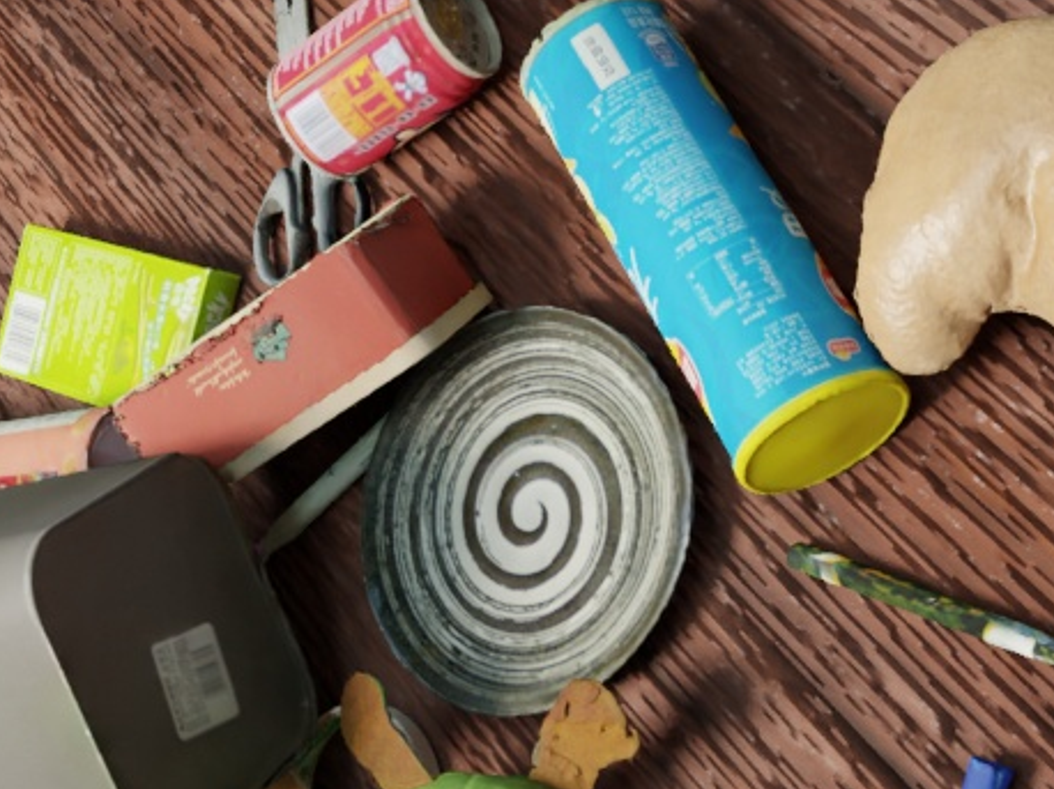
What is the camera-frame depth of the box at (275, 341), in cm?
97.2
